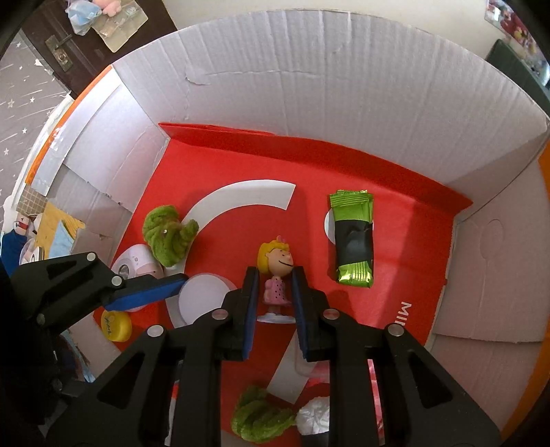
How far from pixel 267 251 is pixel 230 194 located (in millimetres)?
65

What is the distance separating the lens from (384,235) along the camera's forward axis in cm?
12.6

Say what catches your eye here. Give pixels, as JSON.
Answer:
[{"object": "cardboard box", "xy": [309, 86]}]

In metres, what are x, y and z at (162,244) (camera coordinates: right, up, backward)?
(-0.076, -0.016, -0.135)

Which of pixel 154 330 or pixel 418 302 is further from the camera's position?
pixel 418 302

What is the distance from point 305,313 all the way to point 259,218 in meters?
0.086

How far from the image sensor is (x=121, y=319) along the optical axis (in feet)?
0.453

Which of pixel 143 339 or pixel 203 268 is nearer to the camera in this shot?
pixel 143 339

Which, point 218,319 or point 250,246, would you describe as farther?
point 250,246

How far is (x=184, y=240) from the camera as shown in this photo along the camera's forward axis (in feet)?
0.477

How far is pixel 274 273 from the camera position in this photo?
11.4cm

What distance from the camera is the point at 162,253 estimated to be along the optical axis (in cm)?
13.6

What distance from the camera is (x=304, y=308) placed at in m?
0.081

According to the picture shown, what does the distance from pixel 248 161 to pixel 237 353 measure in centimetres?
14.2

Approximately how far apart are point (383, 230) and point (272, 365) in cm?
11.7

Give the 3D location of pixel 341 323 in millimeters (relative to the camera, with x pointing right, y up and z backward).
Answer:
(26, -37, -68)

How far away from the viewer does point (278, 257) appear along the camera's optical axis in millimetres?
117

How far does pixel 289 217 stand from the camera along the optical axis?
0.480ft
